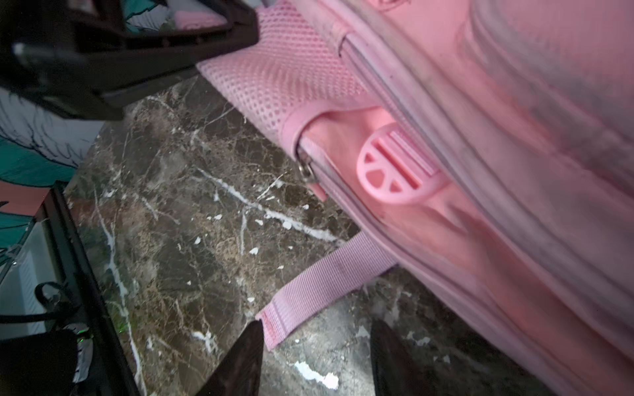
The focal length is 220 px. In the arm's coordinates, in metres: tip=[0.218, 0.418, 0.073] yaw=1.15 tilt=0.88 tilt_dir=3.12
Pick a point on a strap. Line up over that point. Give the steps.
Strap: pixel (319, 284)
Going straight down, the gripper lands at: (349, 315)
Gap right in the image ~ -0.021 m
Gap up in the image ~ 0.017 m
Image right, in the arm's axes = (cos(yaw), sin(yaw)) = (cos(1.15), sin(1.15)) = (0.408, 0.913)
Image up, in the arm's axes = (-sin(yaw), cos(yaw)) = (-0.913, 0.408)
Move = gap right * image right + gap up * image up = -0.021 * (0.408, 0.913) + 0.017 * (-0.913, 0.408) = (-0.024, -0.012) m
Target = tip + move = (0.218, 0.418) + (-0.024, -0.012) = (0.194, 0.406) m
Length of the move = sqrt((-0.024)**2 + (-0.012)**2) = 0.027 m
Lined up to begin with (within 0.02 m)? 0.027 >= 0.02, so no
